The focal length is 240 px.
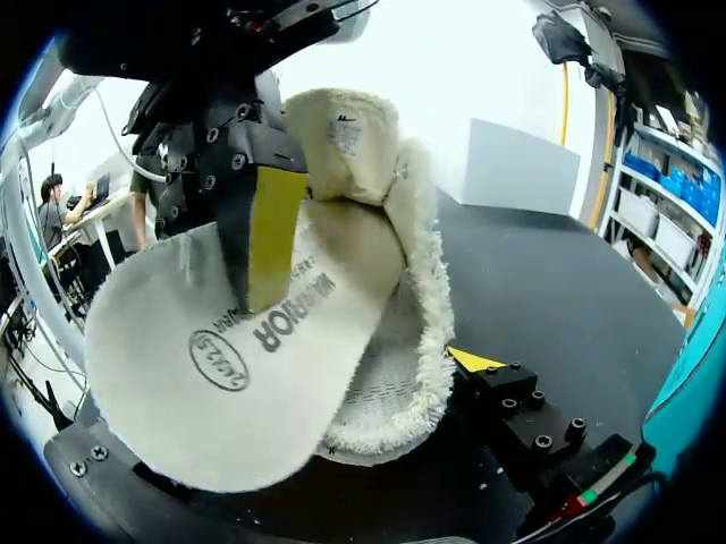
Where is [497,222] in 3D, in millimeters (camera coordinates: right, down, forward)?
(185, -64, 295)

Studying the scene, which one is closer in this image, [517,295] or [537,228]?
[517,295]

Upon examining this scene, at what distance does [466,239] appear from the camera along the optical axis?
0.247 m

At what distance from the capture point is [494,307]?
15.7cm

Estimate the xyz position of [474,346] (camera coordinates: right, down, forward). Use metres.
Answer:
(0.066, 0.047, 0.129)

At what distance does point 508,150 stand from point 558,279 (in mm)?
230

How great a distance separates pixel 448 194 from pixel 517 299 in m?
0.277

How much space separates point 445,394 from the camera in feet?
0.233

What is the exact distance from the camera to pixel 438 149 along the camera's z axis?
16.08 inches

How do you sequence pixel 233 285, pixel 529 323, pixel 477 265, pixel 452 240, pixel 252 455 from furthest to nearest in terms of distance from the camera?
pixel 452 240
pixel 477 265
pixel 529 323
pixel 233 285
pixel 252 455

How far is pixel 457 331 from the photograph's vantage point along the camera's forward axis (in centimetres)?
14.0

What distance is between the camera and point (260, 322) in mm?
65

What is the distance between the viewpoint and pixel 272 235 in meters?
0.063

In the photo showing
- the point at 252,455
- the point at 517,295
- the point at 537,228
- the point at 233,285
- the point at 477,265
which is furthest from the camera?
the point at 537,228

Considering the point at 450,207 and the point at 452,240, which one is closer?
the point at 452,240

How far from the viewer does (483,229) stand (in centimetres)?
27.2

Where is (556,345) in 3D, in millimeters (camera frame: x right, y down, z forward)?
(132, 53, 120)

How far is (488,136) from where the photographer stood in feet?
0.936

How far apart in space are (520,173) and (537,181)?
0.047 m

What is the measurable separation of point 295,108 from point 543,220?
1.328 feet

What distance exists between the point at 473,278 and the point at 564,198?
0.380m

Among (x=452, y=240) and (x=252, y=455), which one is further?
(x=452, y=240)

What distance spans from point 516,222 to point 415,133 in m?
0.360
